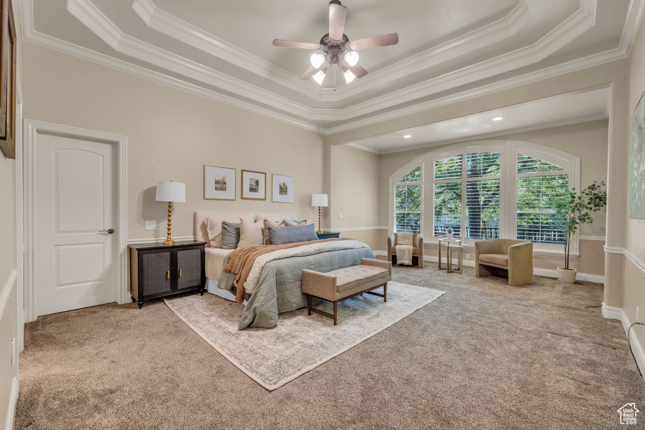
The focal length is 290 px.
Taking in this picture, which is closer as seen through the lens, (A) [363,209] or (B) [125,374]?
(B) [125,374]

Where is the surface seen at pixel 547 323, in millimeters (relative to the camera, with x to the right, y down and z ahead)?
(2345, 1128, 3035)

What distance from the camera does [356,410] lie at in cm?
169

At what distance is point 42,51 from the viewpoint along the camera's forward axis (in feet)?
10.0

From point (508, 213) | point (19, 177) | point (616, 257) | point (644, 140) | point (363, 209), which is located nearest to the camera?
point (644, 140)

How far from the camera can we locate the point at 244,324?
278 cm

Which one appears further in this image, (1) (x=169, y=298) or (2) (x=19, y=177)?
(1) (x=169, y=298)

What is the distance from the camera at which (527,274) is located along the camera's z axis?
4676 mm

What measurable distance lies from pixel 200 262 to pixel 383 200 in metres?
5.17

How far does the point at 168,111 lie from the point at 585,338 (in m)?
5.34

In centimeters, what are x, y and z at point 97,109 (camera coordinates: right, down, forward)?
(-262, -123, 340)

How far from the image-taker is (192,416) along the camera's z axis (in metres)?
1.62

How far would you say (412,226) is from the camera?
723 centimetres

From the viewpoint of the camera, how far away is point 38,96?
3025 millimetres

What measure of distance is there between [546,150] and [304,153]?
452 centimetres

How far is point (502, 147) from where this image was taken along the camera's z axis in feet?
19.2

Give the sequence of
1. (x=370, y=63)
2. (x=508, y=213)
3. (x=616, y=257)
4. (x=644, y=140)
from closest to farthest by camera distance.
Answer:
(x=644, y=140) < (x=616, y=257) < (x=370, y=63) < (x=508, y=213)

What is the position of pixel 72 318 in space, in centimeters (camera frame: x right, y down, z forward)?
(-263, 108, 306)

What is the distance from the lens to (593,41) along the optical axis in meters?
3.04

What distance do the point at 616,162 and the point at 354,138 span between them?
376 cm

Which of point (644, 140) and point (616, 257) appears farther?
point (616, 257)

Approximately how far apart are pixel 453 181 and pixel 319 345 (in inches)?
210

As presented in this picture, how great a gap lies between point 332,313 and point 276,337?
797mm
